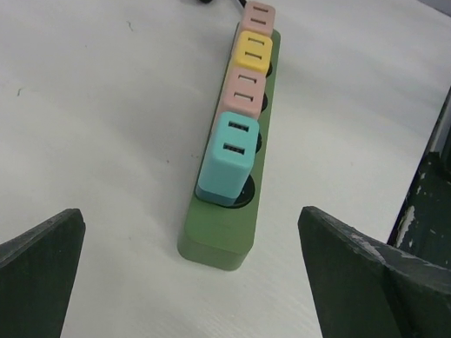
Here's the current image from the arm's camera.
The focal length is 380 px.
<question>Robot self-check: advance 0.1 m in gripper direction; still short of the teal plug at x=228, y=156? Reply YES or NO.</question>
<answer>NO</answer>
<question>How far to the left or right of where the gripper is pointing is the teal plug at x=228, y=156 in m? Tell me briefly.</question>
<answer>0.021 m right or so.</answer>
